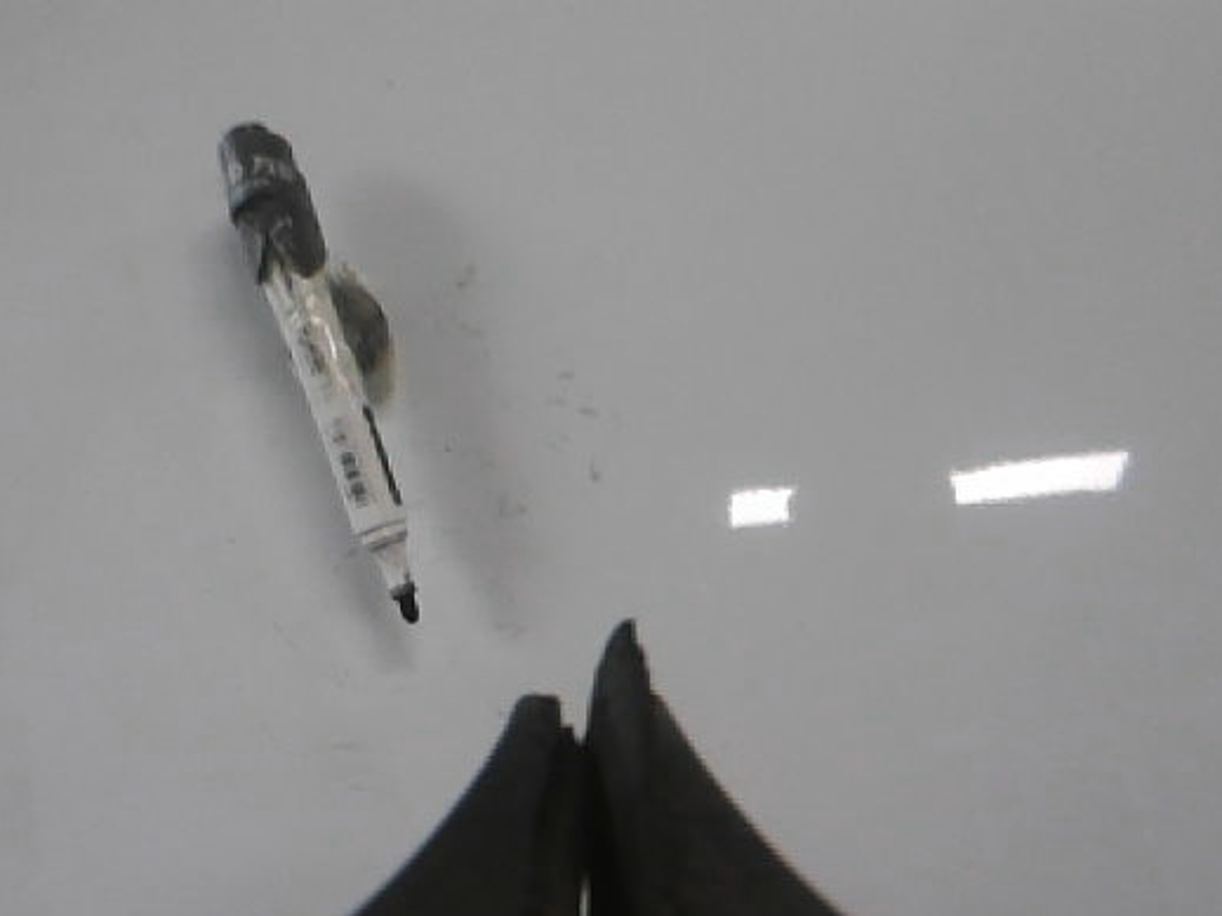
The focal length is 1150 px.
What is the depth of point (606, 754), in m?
0.11
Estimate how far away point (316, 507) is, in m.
0.33
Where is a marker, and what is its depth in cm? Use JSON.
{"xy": [319, 354], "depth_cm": 30.8}
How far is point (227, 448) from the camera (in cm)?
33.5
